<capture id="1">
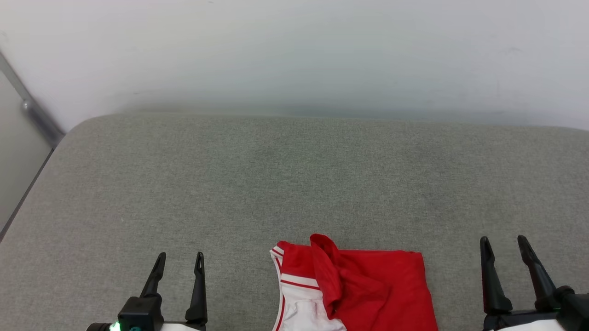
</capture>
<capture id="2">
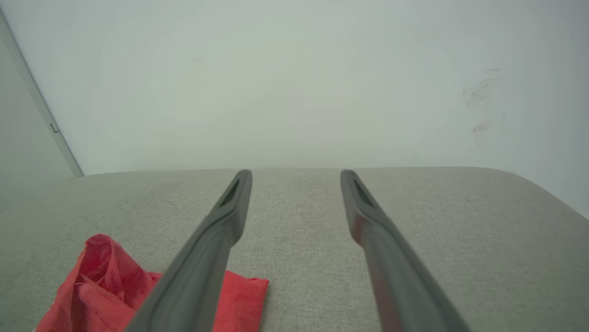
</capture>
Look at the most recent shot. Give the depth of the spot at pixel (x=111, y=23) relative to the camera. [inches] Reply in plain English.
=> That's 24.7 in.
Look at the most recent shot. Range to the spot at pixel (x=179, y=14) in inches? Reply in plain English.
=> It's roughly 23.2 in from the lens.
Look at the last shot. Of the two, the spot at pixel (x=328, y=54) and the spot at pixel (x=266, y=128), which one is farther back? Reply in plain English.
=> The spot at pixel (x=266, y=128) is deeper.
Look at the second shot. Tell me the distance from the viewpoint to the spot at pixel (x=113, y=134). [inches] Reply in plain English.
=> About 31.4 in.
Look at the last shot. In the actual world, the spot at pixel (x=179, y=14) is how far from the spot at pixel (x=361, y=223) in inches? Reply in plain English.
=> 28.8 in
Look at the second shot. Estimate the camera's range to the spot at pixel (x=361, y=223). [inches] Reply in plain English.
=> Depth: 3.2 in.
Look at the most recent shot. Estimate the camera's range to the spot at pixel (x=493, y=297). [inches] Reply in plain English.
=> 8.0 in from the camera.
